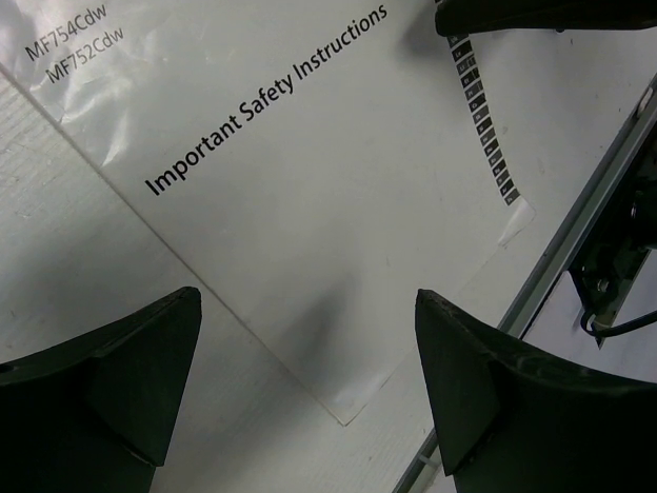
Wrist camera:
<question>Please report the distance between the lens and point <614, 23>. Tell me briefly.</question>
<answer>Somewhere near 15.7 cm.</answer>
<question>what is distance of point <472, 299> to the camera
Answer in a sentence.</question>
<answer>The depth is 28.3 cm.</answer>
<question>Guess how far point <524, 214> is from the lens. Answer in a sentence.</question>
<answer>Its depth is about 30.5 cm.</answer>
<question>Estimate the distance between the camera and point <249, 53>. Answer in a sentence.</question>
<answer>That's 17.6 cm.</answer>
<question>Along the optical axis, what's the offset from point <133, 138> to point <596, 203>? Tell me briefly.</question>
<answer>By about 20.2 cm.</answer>
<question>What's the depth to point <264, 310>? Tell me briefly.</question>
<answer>Somewhere near 19.6 cm.</answer>
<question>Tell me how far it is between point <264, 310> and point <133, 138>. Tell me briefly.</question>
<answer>Roughly 9.3 cm in a straight line.</answer>
